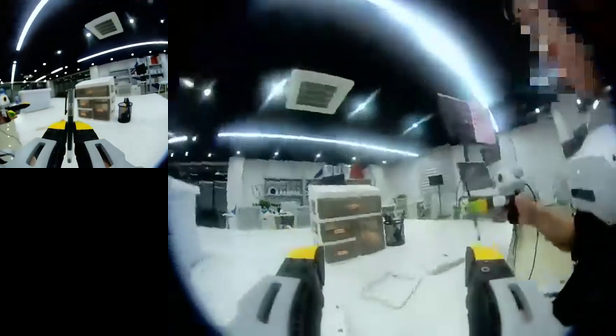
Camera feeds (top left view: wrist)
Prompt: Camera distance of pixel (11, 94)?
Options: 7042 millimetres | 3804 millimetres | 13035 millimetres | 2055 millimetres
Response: 3804 millimetres

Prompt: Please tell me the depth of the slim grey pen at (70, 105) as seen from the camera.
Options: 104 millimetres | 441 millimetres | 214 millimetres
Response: 104 millimetres

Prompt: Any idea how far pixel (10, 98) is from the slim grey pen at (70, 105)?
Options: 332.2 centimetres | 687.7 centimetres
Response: 687.7 centimetres

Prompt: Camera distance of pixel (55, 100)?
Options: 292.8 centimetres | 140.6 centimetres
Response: 140.6 centimetres

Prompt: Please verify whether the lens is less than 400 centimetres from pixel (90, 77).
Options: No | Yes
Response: No

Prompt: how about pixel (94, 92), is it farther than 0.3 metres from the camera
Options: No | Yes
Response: Yes

